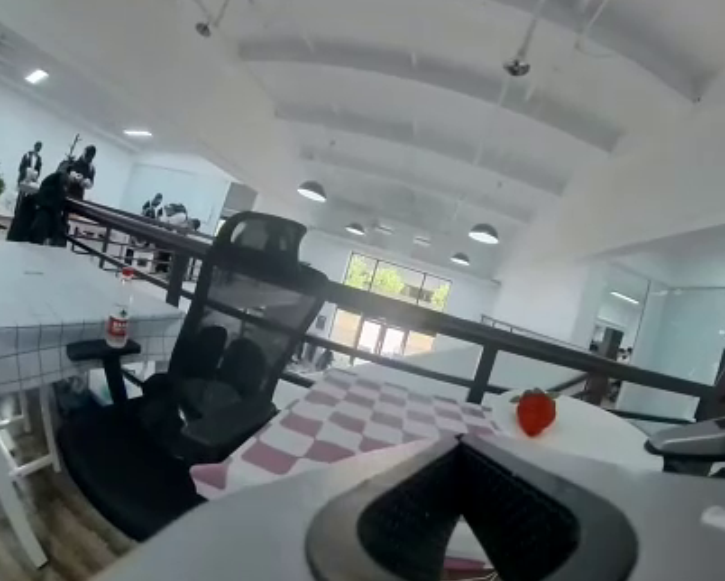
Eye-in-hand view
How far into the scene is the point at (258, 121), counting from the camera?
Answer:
approx. 5.05 m
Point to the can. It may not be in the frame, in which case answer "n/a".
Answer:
n/a
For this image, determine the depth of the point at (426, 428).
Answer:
approx. 0.72 m
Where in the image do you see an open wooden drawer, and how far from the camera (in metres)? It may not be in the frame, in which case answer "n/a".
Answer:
n/a
